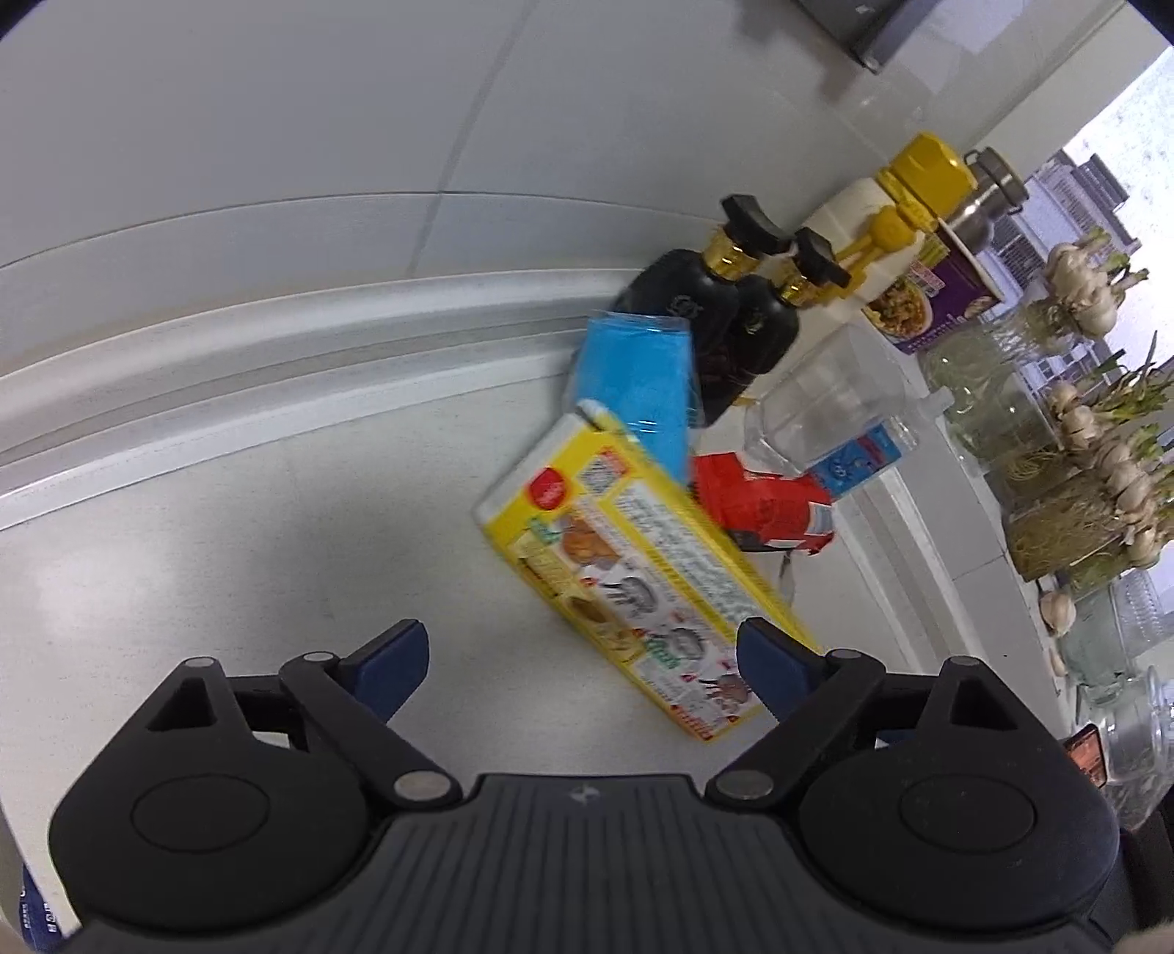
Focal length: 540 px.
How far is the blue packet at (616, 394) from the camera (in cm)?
28.1
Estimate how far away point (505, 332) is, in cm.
30.0
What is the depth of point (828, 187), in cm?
32.6
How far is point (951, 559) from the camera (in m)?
0.370
